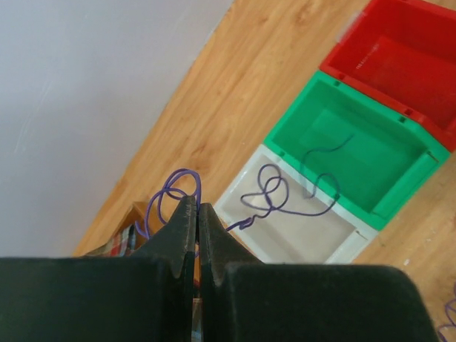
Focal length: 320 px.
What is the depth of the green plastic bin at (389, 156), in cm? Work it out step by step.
Physical size ~ 18.2 cm
Opposite edges: (296, 99), (414, 191)
Size in the image = sqrt((414 - 296)**2 + (191 - 99)**2) = 150 px
Distance = focal length * physical size / size in the image = 320 * 18.2 / 150 = 38.8 cm
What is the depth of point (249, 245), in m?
0.434
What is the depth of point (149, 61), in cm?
58.2
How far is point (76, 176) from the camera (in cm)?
63.2
